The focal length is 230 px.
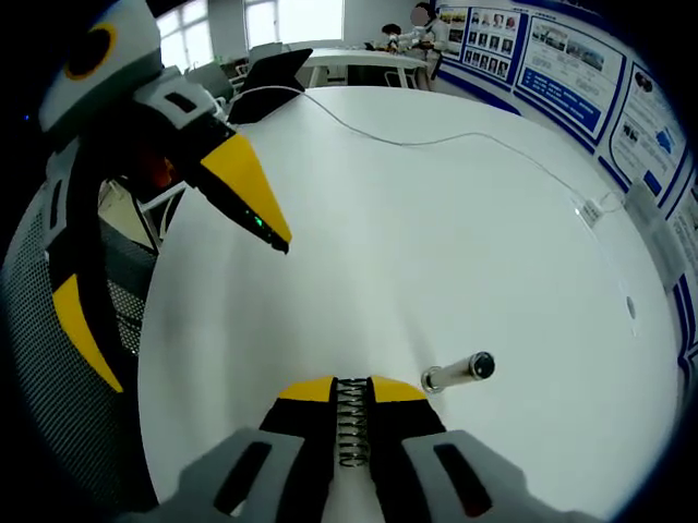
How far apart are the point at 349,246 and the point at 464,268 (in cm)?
9.2

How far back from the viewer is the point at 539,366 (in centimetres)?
12.2

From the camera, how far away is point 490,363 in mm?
72

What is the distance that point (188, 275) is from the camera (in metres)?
0.15

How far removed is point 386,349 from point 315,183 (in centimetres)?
16.7

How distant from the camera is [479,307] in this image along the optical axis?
149mm

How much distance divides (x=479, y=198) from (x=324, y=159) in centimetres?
17.9

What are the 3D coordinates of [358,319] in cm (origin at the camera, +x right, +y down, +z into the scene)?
(0.3, 3.2, 14.4)

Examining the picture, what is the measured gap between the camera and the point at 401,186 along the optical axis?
217mm

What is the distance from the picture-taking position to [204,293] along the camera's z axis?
0.15m

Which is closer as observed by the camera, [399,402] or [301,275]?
[399,402]

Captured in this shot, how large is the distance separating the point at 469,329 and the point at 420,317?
0.04m

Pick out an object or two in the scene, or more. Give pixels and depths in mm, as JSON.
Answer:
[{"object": "spring", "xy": [349, 418], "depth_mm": 97}]

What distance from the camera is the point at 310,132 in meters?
0.28

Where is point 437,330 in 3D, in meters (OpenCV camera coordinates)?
(0.055, 0.041, 0.140)

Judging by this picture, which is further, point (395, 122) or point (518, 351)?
point (395, 122)

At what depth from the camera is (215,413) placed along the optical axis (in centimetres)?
10.4

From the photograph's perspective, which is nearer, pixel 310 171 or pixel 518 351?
pixel 518 351
